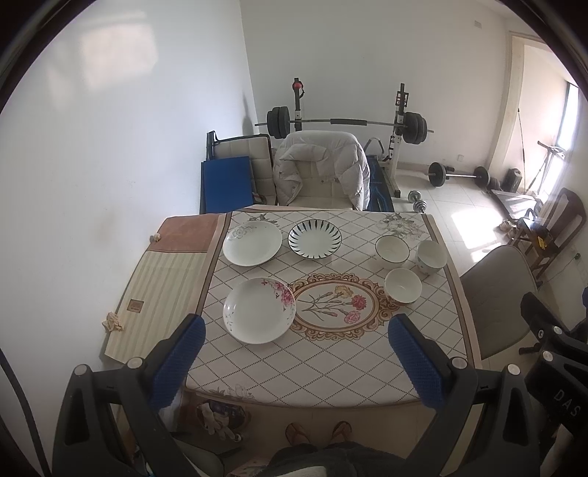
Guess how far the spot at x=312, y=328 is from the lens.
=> 56.7 cm
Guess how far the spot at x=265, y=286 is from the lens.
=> 64.8 cm
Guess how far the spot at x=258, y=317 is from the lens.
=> 59.7 cm
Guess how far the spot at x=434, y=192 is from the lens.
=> 205.7 cm
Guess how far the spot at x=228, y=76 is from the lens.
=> 132.6 cm
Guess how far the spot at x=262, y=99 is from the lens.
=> 196.6 cm
